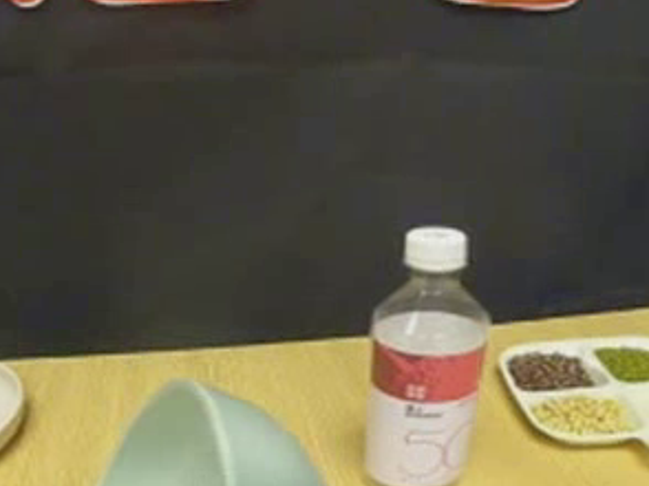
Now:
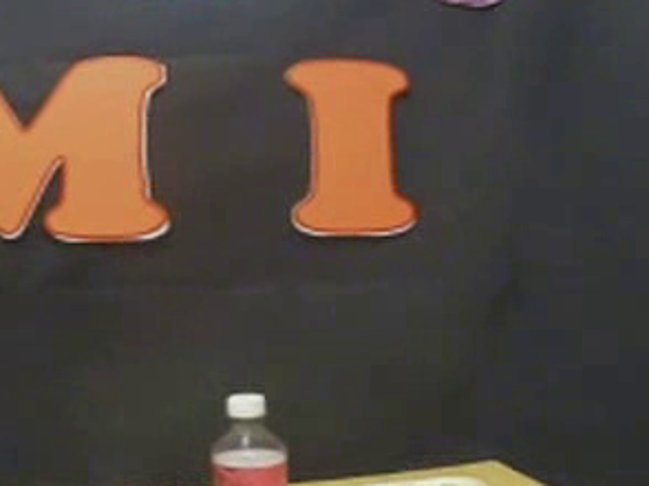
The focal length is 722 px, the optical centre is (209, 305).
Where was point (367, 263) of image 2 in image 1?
[522, 44]
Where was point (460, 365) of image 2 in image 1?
[633, 189]
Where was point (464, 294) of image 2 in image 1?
[643, 98]
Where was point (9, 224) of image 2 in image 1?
out of view
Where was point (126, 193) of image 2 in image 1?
out of view
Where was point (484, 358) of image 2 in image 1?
out of view
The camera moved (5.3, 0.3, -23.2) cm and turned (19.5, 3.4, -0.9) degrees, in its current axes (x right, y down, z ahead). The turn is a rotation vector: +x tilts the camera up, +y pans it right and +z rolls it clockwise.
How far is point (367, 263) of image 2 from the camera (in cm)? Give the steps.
Same point in image 1: (522, 44)
Lens distortion: too large to triangulate
Estimated depth ~ 84.6 cm
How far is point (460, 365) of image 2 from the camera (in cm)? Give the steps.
Same point in image 1: (633, 189)
Lens distortion: too large to triangulate
Estimated depth ~ 85.2 cm
